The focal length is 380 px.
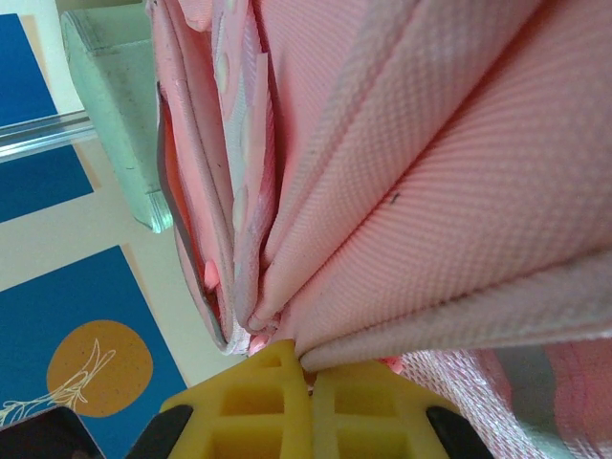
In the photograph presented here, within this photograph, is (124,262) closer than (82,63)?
No

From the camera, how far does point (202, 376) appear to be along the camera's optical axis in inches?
27.72

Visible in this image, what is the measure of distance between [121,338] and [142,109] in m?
0.438

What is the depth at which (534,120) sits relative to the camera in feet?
0.133

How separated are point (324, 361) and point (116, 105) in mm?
414

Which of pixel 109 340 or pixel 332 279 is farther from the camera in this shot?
pixel 109 340

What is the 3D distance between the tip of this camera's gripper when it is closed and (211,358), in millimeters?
681

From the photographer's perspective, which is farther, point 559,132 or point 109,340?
point 109,340

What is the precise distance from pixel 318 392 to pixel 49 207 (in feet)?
2.432

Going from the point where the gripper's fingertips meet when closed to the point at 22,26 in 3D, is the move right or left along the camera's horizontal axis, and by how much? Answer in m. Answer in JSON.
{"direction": "left", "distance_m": 0.349}

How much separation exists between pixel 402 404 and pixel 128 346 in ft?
2.320

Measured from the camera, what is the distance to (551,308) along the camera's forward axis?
3.9cm

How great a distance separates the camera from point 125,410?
0.645 meters

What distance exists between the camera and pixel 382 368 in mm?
79

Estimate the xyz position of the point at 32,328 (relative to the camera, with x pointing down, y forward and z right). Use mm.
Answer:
(163, 614, -448)

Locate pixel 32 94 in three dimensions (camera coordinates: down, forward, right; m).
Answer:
(-0.210, 0.578, -0.422)

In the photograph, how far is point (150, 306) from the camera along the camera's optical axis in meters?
0.690

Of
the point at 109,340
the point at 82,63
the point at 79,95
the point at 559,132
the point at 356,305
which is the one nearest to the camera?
the point at 559,132

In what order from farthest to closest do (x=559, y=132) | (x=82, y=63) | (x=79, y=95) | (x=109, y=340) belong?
(x=109, y=340) → (x=79, y=95) → (x=82, y=63) → (x=559, y=132)

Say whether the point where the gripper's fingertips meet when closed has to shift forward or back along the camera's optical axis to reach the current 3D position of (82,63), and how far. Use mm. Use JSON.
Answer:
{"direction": "forward", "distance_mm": 312}

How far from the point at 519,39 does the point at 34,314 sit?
30.02 inches

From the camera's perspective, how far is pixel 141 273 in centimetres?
69.4

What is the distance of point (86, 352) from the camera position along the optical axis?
0.637 m

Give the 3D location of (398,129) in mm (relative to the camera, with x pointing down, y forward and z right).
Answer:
(-14, 52, 13)

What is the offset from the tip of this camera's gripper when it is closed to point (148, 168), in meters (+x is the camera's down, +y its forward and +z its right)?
(-0.101, 0.324, -0.175)

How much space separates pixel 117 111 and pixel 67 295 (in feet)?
1.309

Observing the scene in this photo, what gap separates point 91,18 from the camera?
37.9 cm
